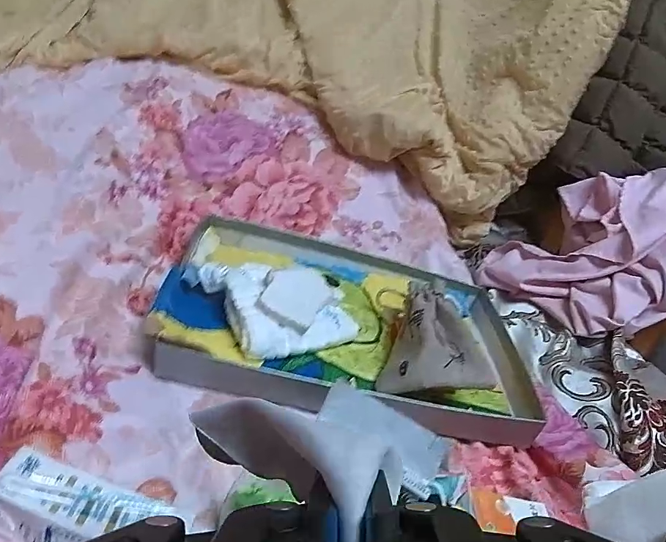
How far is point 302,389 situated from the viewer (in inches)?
17.26

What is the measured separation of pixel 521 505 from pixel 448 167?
537mm

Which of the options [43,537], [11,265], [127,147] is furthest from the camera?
[127,147]

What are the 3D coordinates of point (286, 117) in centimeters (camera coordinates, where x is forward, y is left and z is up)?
(78.9, 6.9, 22.8)

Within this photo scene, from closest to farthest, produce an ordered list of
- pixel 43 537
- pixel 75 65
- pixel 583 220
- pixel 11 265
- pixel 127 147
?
pixel 43 537 < pixel 11 265 < pixel 127 147 < pixel 75 65 < pixel 583 220

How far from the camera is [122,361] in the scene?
41.3cm

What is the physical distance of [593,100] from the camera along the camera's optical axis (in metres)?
0.824

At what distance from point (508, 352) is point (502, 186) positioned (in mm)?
356

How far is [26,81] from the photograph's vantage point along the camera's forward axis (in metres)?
0.605

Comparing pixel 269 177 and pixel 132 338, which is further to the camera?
pixel 269 177

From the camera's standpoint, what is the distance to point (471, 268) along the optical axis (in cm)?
85.7

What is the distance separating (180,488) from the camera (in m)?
0.328

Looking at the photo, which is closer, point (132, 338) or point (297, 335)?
point (132, 338)

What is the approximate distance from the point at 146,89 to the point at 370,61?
14.40 inches

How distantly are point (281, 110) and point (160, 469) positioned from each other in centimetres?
58.9

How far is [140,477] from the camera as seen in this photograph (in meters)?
0.322

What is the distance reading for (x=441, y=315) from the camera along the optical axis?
1.755 ft

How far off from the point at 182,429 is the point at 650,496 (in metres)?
0.311

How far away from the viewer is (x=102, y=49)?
2.293ft

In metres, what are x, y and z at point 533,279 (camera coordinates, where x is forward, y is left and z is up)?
(0.697, -0.266, -0.006)

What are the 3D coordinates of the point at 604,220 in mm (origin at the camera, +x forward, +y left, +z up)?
(725, -390, 84)

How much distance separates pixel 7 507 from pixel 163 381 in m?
0.196
